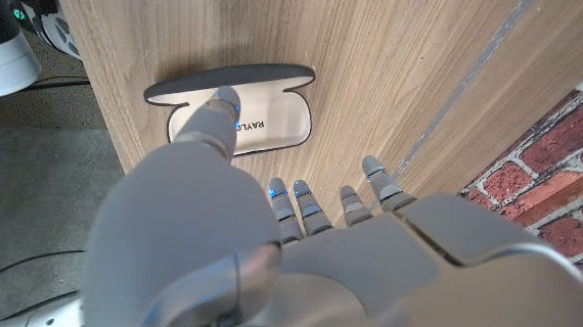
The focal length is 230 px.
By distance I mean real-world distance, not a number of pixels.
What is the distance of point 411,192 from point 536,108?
25.9cm

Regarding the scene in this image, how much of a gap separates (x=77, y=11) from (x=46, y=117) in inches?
50.97

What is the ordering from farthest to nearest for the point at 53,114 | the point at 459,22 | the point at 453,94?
the point at 53,114
the point at 453,94
the point at 459,22

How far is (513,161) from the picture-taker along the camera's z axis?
0.495 metres

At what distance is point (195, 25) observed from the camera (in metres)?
0.213

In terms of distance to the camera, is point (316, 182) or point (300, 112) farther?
point (316, 182)

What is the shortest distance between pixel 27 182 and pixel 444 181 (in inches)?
58.33

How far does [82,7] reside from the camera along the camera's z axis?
0.188 m

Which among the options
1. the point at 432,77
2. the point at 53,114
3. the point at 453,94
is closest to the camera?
the point at 432,77

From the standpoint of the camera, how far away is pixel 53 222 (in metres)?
0.883

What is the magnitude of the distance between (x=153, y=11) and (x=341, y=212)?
1.484ft

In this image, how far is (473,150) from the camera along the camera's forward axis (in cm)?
47.3

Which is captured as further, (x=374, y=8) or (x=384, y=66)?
(x=384, y=66)

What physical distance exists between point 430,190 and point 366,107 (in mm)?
353

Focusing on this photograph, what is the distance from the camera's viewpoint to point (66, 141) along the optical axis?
1.085 metres

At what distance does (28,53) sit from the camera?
388mm

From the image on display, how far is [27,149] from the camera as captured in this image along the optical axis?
100.4 centimetres

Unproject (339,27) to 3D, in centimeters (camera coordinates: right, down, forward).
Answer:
(5.0, -13.0, 24.3)

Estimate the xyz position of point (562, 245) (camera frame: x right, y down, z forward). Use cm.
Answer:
(51.9, 14.6, 42.4)

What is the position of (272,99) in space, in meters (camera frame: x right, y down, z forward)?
(-0.022, -0.067, 0.266)

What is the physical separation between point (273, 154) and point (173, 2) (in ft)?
0.653

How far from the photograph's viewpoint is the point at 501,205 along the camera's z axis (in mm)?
519

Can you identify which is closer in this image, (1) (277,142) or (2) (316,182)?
(1) (277,142)
